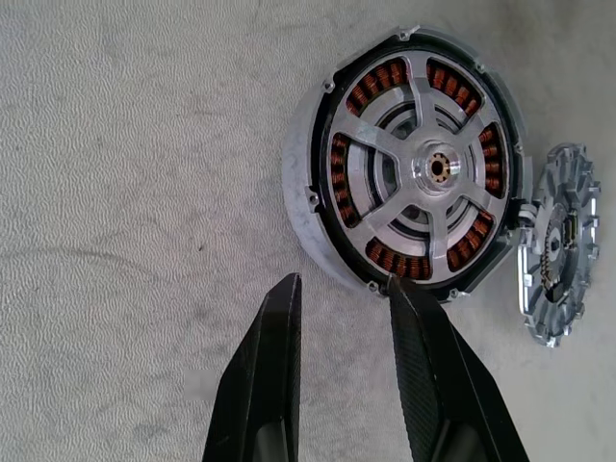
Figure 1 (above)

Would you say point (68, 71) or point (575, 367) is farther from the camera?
point (575, 367)
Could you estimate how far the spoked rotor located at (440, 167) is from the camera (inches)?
5.6
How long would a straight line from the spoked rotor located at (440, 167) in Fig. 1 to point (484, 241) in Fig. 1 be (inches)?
1.5
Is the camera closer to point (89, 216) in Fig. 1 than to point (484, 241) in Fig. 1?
yes
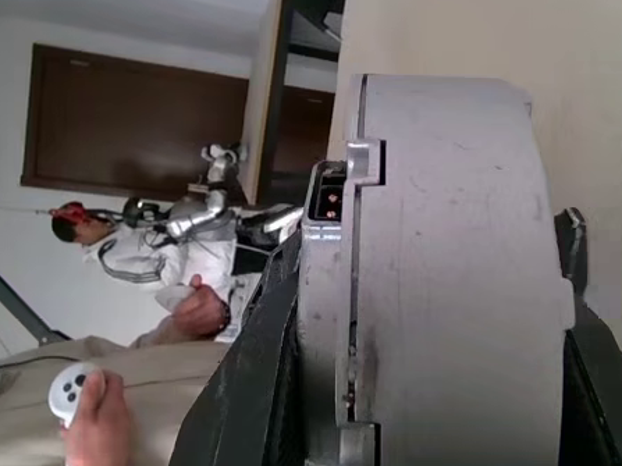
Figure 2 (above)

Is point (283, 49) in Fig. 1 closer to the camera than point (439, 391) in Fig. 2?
no
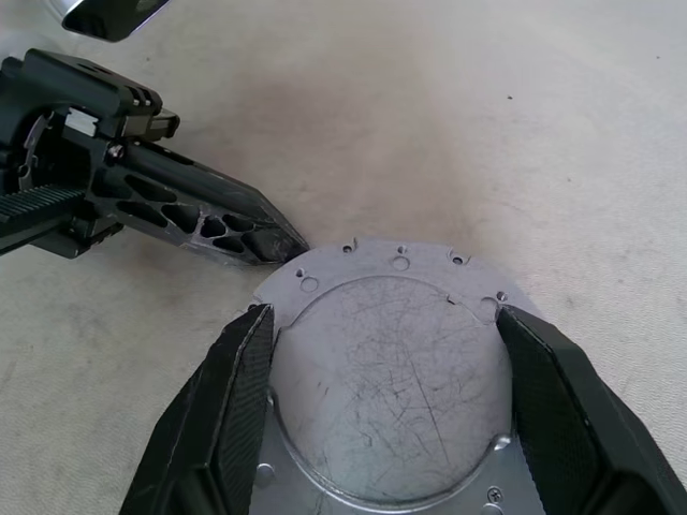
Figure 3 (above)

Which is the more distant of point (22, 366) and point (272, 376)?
point (22, 366)
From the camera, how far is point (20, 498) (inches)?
4.2
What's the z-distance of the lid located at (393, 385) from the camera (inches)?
3.7
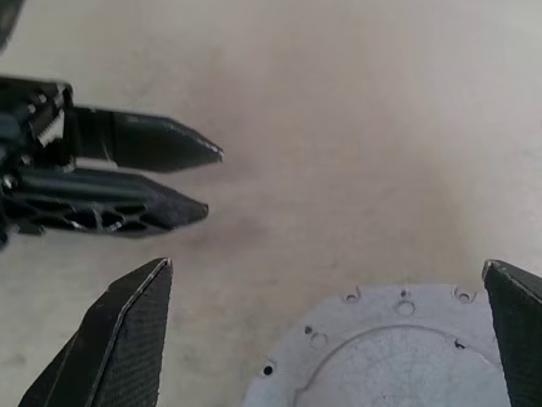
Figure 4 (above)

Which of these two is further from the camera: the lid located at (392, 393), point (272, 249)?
point (272, 249)
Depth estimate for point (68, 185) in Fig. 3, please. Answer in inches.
4.8
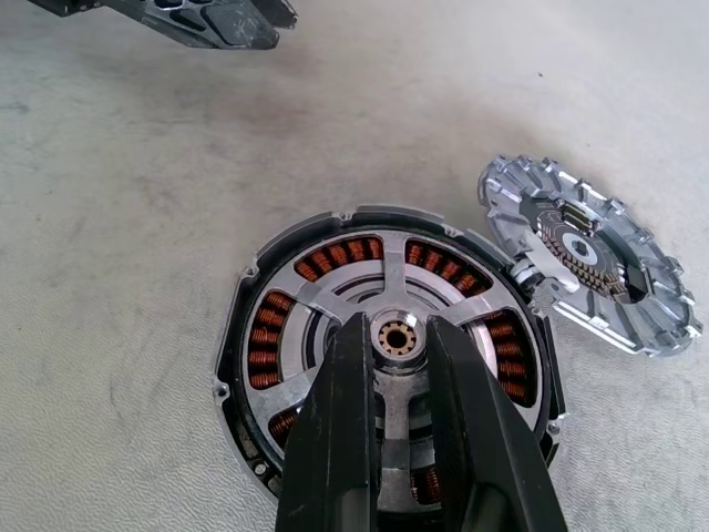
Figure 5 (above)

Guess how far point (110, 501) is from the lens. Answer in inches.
4.0
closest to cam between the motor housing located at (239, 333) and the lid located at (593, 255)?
motor housing
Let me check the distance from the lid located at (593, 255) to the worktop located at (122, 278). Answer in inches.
6.2
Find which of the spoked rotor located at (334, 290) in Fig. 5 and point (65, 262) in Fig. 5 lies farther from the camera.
point (65, 262) in Fig. 5
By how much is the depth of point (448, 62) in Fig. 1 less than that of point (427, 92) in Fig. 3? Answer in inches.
1.7
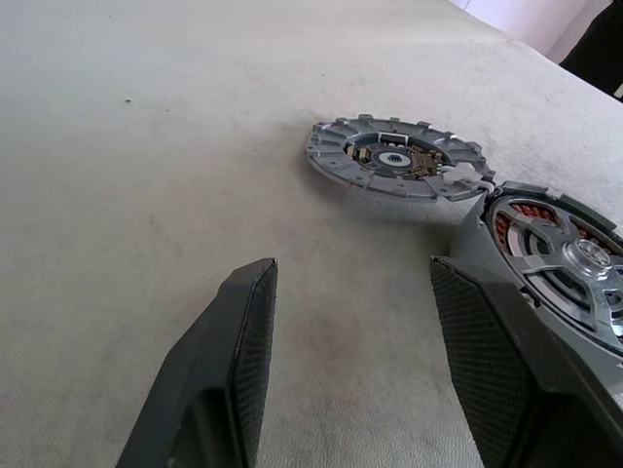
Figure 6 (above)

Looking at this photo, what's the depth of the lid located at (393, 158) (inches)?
7.3
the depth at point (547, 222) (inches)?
5.9
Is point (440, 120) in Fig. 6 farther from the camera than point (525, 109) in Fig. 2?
yes
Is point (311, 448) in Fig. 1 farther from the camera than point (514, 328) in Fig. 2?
yes
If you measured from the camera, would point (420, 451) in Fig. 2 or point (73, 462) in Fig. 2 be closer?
point (420, 451) in Fig. 2
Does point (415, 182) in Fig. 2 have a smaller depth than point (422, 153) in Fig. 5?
yes
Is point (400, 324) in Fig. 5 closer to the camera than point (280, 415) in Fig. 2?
no
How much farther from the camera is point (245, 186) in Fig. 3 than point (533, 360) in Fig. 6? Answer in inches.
2.7
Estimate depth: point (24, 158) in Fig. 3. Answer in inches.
4.5
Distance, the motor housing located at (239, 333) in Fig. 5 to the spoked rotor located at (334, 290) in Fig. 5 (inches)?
1.0
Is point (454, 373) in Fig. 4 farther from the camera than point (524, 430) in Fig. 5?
yes
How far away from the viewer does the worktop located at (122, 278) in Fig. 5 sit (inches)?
5.2
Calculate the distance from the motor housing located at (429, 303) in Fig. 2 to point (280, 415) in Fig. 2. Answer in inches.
0.9
